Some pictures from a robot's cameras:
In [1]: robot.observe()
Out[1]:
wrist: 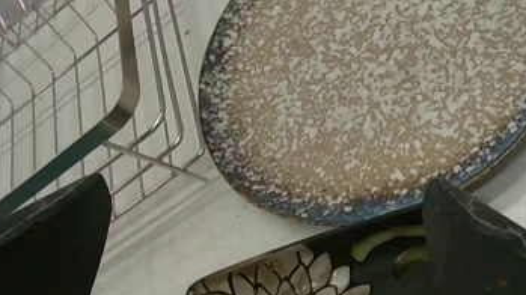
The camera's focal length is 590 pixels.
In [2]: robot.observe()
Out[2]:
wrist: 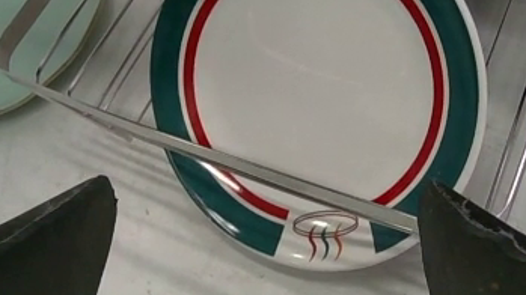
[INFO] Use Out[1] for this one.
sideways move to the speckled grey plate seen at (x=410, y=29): 0.08 m to the right
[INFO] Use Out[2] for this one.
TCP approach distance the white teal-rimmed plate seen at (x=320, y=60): 0.16 m
